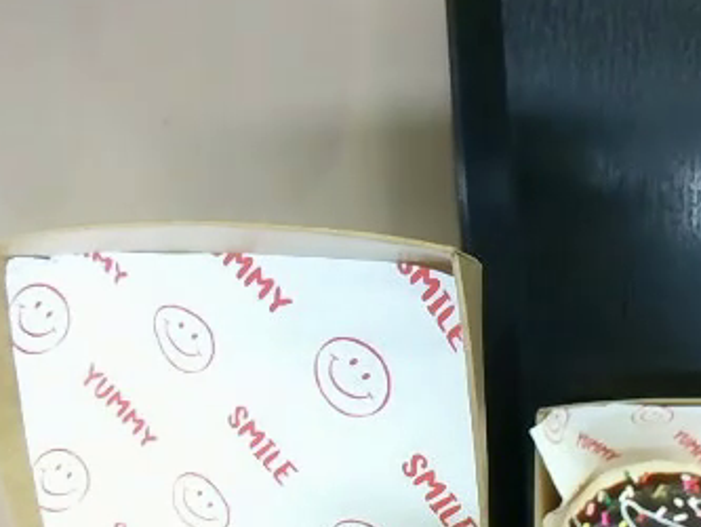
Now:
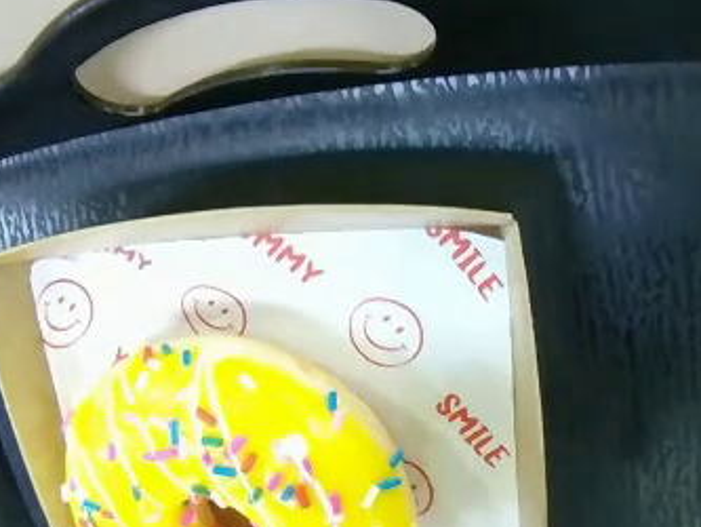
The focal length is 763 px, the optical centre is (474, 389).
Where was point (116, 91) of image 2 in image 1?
out of view
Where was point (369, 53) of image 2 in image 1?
out of view
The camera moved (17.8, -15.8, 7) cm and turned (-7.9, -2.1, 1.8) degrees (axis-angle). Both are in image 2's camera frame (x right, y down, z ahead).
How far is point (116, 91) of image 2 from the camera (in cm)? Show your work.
In image 1: out of view, so can't triangulate
Depth ~ 15.9 cm
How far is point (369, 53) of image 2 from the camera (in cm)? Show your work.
In image 1: out of view, so can't triangulate
Depth ~ 15.0 cm
